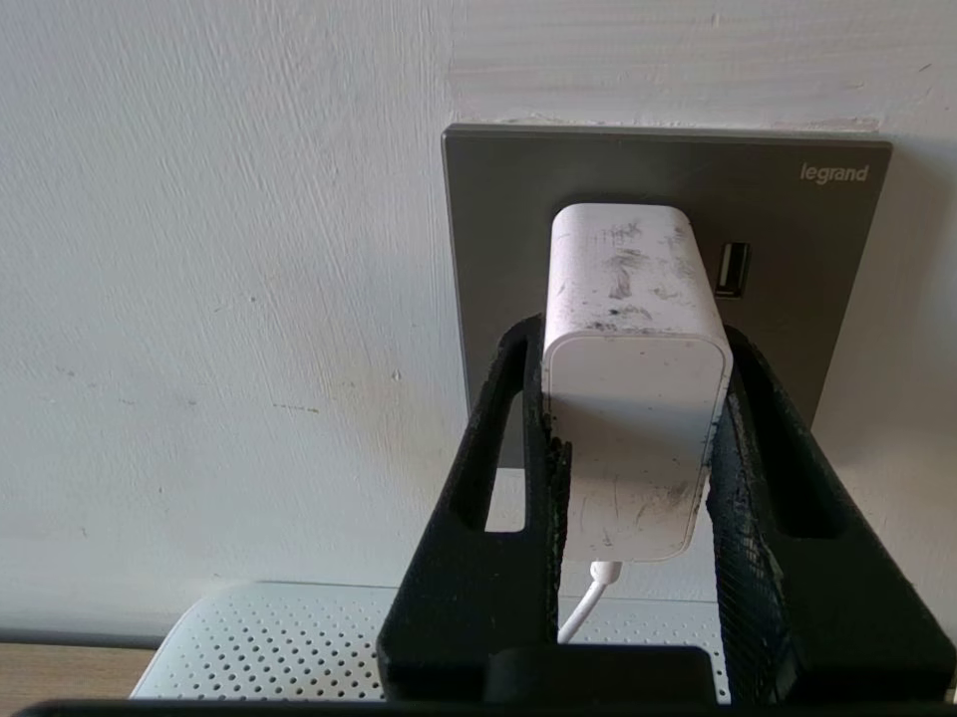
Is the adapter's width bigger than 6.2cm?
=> No
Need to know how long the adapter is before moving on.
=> 6.8cm
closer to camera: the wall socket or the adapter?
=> The adapter
